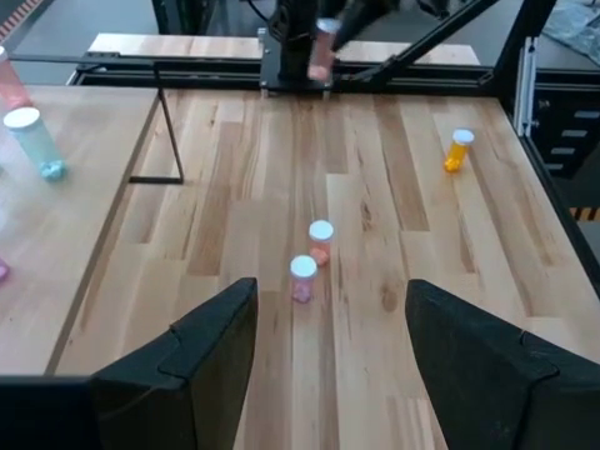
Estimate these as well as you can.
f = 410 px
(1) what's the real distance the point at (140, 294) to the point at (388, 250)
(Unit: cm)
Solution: approx 29.8 cm
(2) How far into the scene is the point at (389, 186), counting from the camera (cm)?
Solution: I'd estimate 57.6 cm.
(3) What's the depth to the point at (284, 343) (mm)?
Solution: That's 426 mm.
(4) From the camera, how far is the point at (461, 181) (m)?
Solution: The camera is 0.588 m from the point at (461, 181).
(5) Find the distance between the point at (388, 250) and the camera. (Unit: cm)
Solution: 50.6 cm or so.
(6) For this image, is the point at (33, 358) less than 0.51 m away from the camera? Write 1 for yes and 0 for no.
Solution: 1
